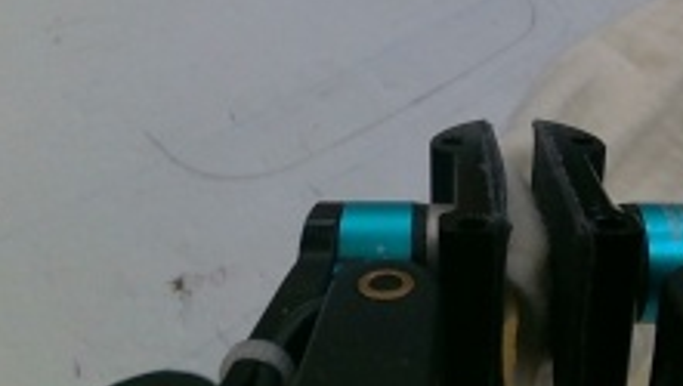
Tell me which of point (66, 115) and point (378, 341) is more distant from the lens. Answer: point (66, 115)
What depth does the camera see point (227, 260) at, in inches? Answer: 6.8
What's the camera depth reading for point (66, 66), in inches? Answer: 8.9
Range to point (387, 54), in inches? Answer: 8.9
distance from camera to point (220, 7), in inches? Answer: 9.7
Length of the straight line joining point (387, 54) and point (378, 341), in inches? Answer: 6.9
How far off is point (66, 115) from point (66, 66), in inches? Answer: 1.0
